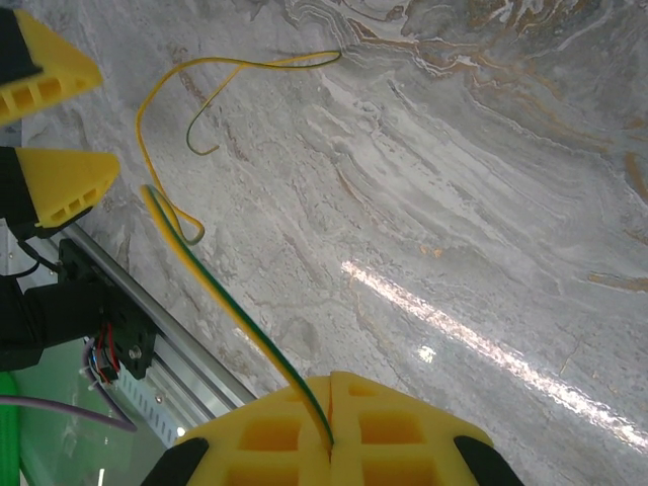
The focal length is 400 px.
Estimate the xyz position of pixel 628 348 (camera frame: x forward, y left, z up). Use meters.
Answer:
(0.158, -0.122, -0.043)

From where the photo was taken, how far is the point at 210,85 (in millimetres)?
285

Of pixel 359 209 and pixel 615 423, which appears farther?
pixel 359 209

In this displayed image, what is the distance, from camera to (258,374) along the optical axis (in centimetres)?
29.6

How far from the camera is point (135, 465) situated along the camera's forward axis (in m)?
0.451

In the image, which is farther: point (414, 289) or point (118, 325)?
point (118, 325)

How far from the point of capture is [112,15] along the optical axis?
35.0 cm

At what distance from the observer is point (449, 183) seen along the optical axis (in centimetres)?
19.2

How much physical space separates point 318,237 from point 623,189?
153mm

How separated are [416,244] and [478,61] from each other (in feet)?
0.296

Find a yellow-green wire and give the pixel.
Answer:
(216, 288)

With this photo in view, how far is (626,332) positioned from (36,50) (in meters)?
0.280

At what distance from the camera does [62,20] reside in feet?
1.335

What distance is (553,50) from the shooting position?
15.9 cm

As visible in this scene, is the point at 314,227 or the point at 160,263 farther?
the point at 160,263

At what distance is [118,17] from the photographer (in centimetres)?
34.4

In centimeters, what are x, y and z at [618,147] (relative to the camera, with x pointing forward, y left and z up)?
(15.1, -11.3, 3.7)

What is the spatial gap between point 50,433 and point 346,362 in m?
0.627
